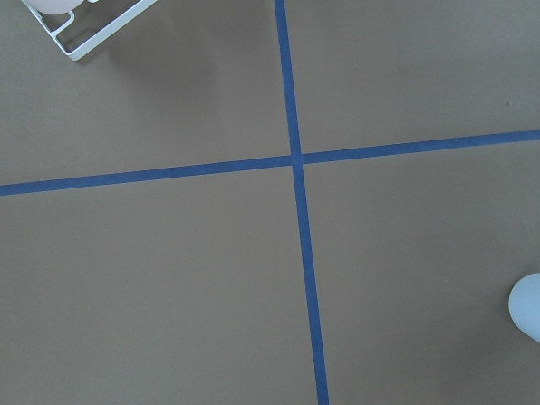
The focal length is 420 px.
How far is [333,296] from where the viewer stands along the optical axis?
15.24 inches

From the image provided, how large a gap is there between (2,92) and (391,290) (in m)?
0.415

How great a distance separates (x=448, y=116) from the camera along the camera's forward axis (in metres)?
0.399

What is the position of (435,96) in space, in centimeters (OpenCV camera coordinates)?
(15.6, -10.0, 40.0)

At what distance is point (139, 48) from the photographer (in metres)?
0.406

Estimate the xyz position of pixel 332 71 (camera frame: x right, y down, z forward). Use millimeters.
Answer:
(59, -126, 403)

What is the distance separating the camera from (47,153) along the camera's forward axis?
1.308ft

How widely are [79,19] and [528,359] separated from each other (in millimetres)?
528

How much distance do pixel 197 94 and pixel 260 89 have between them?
0.197ft

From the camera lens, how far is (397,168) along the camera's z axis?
0.395m

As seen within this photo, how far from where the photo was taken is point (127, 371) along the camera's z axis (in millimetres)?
384

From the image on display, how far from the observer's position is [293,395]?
1.250 feet

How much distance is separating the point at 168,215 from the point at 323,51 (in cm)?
21.5

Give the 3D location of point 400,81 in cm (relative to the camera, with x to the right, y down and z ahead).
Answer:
(12.4, -11.5, 40.2)

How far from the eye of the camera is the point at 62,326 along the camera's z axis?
0.387m

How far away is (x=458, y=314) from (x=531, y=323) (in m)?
0.058

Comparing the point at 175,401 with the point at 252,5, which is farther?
the point at 252,5

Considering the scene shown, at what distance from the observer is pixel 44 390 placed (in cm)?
38.3

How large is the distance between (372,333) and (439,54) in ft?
0.886
